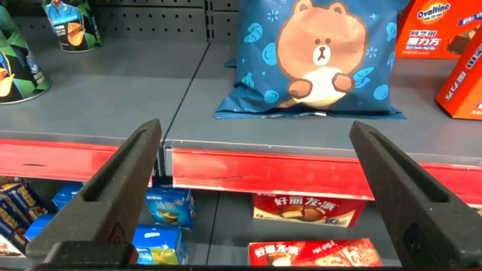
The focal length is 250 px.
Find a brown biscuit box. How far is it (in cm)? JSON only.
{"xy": [315, 210], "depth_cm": 62.0}
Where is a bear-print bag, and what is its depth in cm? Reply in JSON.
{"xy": [315, 56], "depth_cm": 24.6}
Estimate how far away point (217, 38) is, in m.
0.48
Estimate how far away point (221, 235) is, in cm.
62.7
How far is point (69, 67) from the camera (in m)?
0.39
